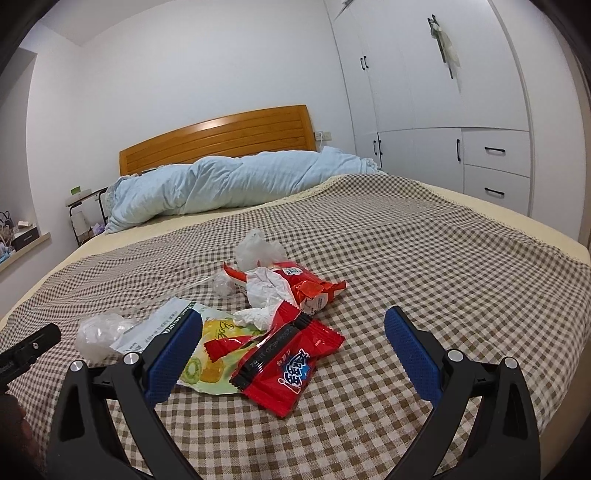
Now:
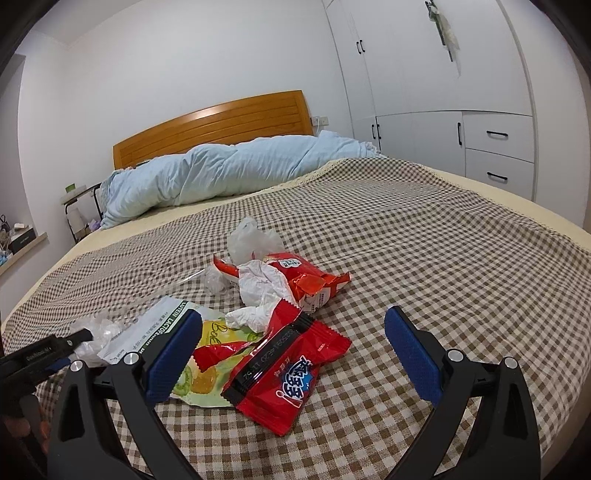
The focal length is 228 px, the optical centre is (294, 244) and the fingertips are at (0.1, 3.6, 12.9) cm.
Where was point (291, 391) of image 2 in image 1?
[291, 379]
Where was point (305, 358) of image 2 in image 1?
[303, 351]
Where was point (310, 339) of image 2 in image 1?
[308, 335]
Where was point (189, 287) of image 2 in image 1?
[197, 291]
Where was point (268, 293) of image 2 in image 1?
[272, 296]
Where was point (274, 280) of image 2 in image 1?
[278, 285]
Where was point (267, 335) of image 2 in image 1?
[270, 331]
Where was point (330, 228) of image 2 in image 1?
[329, 241]
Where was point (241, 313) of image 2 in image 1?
[247, 312]
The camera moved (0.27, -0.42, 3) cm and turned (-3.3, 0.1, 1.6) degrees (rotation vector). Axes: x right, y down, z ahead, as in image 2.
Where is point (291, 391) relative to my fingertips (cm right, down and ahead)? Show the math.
Same point in image 1: (291, 379)
Lens distortion: too large to triangulate
Estimated depth ≈ 13.5 cm
Right of the camera ≈ -0.2 cm
Down from the camera ≈ 10.2 cm
Offset = (right, down, depth) − fingertips = (-0.2, 10.2, 13.5) − (0.1, 3.6, 12.9) = (-0.3, 6.6, 0.6) cm
Is that point where the fingertips would close? no
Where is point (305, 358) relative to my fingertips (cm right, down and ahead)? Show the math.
Same point in image 1: (303, 351)
Lens distortion: small
Without the rotation = (303, 351) rotated by (3.3, -0.1, -1.6) degrees = (305, 335)
Disparity in y = 335 − 358 = -23 px
Pixels from centre = 335 − 244 = 91 px
Depth = (focal length × move down − pixels from centre × move ahead) ÷ disparity = (228 × (-0.42) − 91 × 3) ÷ (-23) = (-95.76 − 273) ÷ (-23) = -368.76 ÷ (-23) = 16.0 cm
Right of the camera ≈ 0.9 cm
Down from the camera ≈ 8.8 cm
Offset = (right, down, depth) − fingertips = (0.9, 8.8, 16.0) − (0.1, 3.6, 12.9) = (0.8, 5.2, 3.1) cm
Is that point where the fingertips would close? no
